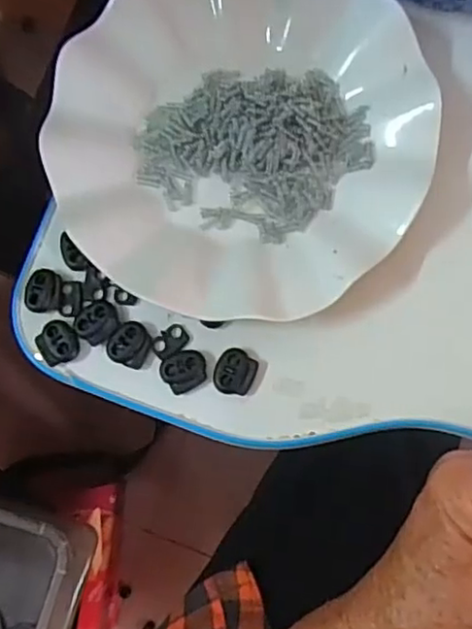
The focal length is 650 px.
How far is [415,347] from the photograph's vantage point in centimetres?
29.7

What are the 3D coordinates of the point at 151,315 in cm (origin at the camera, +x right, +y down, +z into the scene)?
(-4.1, 0.1, 32.1)

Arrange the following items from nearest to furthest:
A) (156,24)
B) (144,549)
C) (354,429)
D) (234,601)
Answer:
(354,429) < (156,24) < (234,601) < (144,549)

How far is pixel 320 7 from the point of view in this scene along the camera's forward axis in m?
0.329

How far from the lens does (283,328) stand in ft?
1.008

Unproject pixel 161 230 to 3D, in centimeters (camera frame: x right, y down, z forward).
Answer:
(-3.6, -4.1, 32.1)

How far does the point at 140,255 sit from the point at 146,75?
97mm

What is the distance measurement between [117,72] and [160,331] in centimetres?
13.3

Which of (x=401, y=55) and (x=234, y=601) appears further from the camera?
(x=234, y=601)

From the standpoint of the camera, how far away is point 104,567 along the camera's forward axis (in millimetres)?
847

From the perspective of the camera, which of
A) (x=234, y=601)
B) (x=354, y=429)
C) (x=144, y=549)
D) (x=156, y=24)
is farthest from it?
(x=144, y=549)

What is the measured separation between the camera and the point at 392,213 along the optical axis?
294mm

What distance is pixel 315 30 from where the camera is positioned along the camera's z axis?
1.089 ft

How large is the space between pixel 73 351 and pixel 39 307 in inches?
1.15

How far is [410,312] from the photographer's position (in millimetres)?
300

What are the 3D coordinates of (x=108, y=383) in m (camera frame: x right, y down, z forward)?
(-0.061, 0.033, 0.315)

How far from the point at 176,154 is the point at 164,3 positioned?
0.079m

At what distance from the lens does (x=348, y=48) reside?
0.324 meters

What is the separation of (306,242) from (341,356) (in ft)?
0.184

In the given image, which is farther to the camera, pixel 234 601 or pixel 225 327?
pixel 234 601

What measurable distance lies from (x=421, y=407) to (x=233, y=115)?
165mm

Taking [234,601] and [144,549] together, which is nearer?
[234,601]

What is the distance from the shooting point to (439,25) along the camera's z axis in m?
0.327
